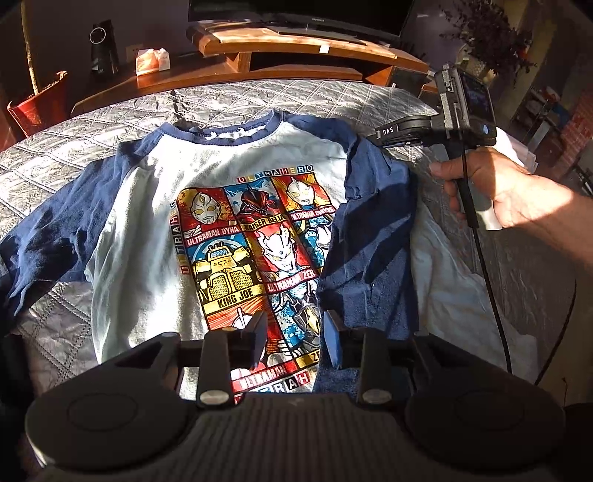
Seen from the camera, point (78, 261) lies at a depth of 0.198 m.
Seen from the camera, point (108, 77) lies at a depth of 0.706 m.
Seen from the camera, point (118, 255) lies at a depth of 0.206 m.
Seen from the camera, point (466, 81) lies at a depth of 0.202 m.
Seen from the camera, point (142, 66) lies at a depth of 0.719 m.
Seen from the camera, point (403, 253) lies at a depth of 0.268 m.
